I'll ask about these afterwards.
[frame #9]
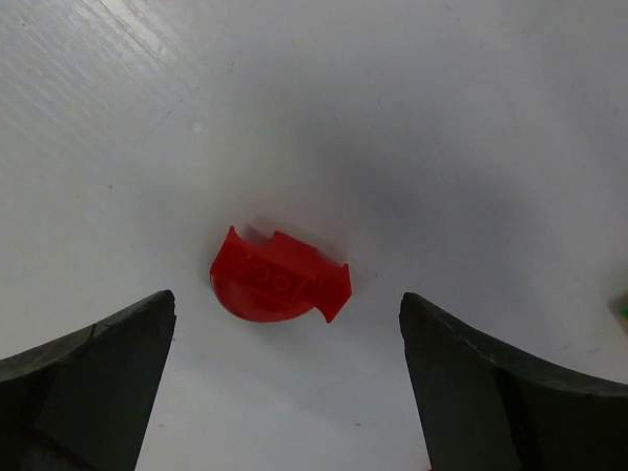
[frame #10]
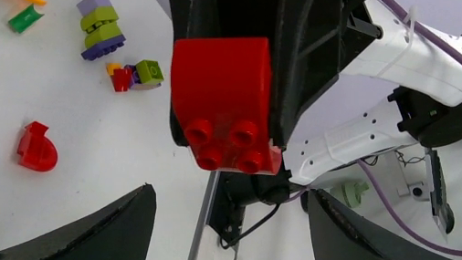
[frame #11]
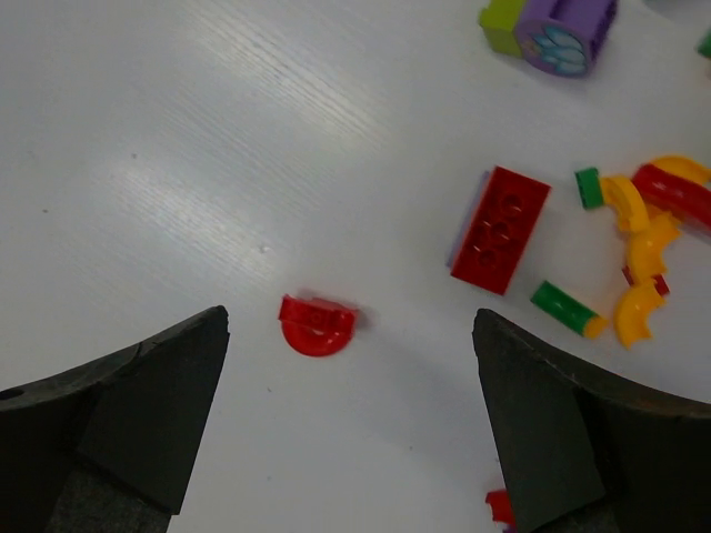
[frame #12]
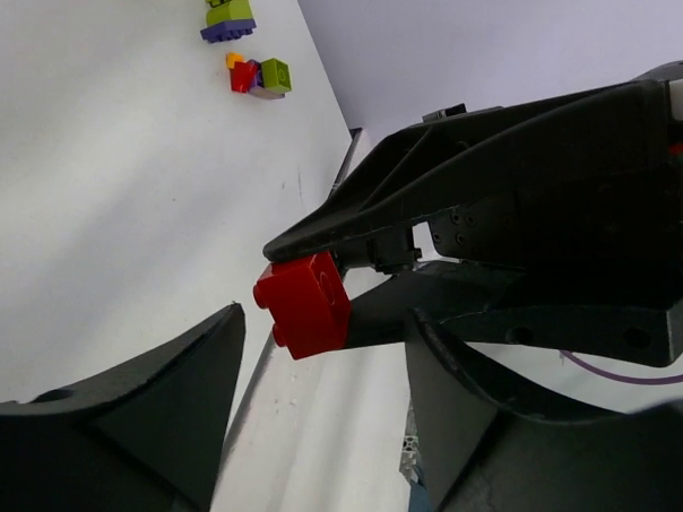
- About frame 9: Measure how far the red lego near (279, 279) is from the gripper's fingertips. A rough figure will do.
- Something like 1 cm.
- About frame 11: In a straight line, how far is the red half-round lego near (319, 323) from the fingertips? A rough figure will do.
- Around 13 cm to the red half-round lego near (319, 323).
